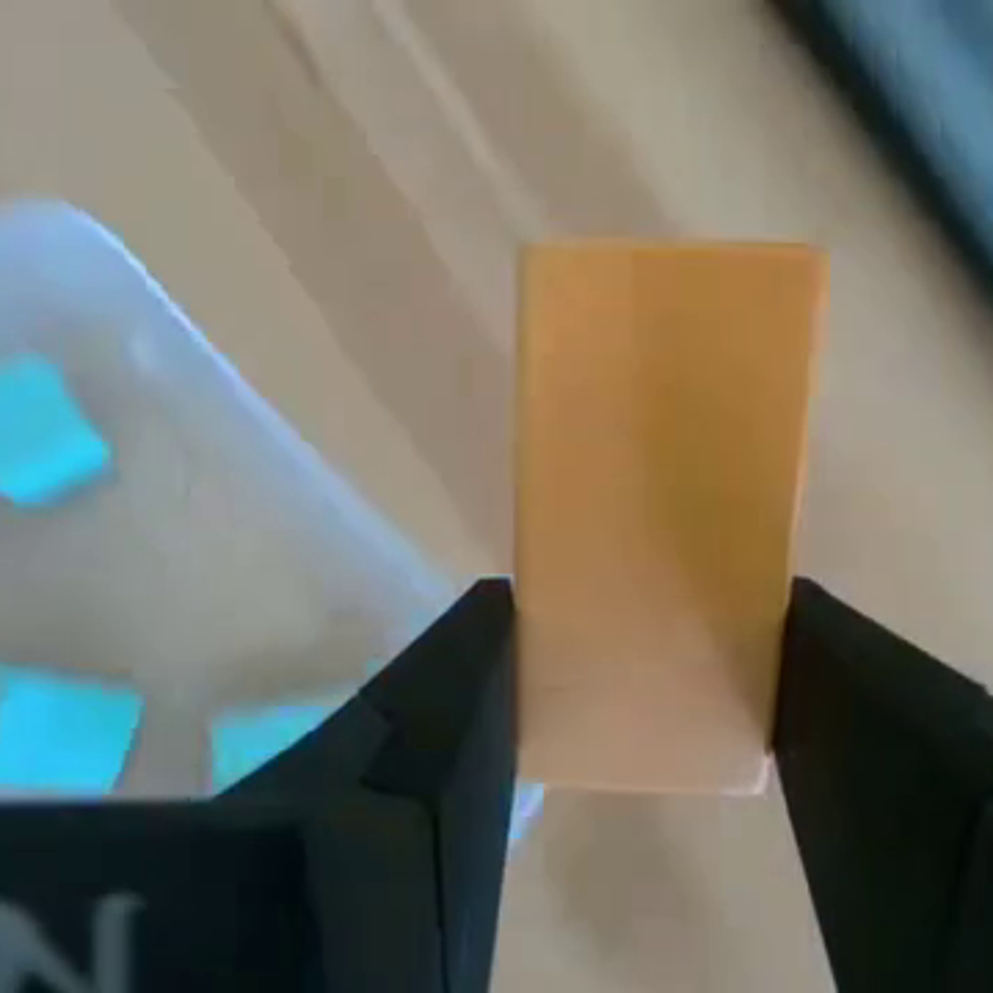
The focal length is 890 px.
From end to end, how long is the orange block at x=668, y=326 (mm)? Digits only.
60

width of the orange block at x=668, y=326 (mm)? Digits only.
29

